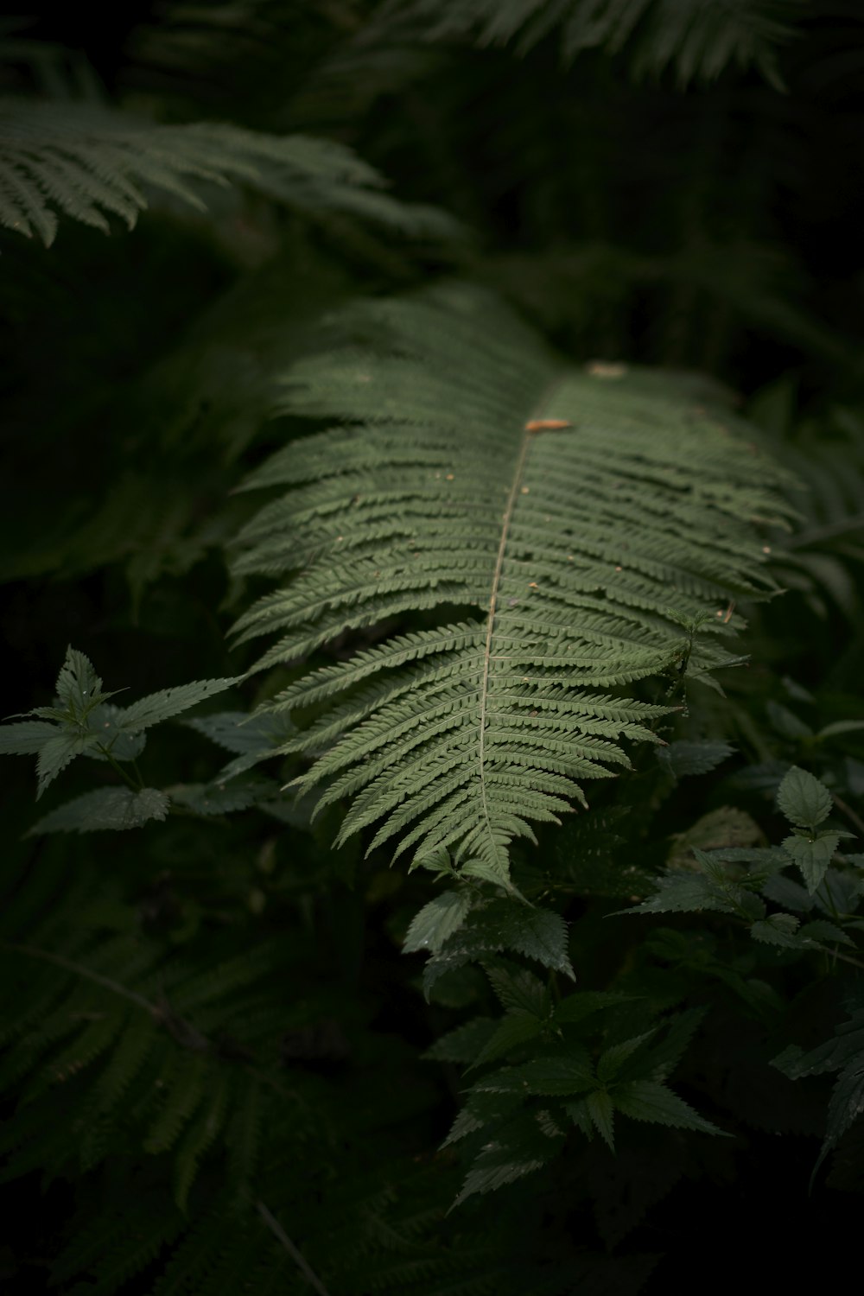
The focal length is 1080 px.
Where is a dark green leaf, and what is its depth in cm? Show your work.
Location: (105, 811)
Edges: (30, 829), (168, 800)
Span in pixels = sqrt((168 - 30)^2 + (829 - 800)^2) = 141 px
True span ≈ 6.5 cm
Depth = focal length * true span / span in pixels = 1080 * 6.5 / 141 = 49.8 cm
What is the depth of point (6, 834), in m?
0.65
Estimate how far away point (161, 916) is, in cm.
61.3
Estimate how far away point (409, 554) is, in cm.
53.1
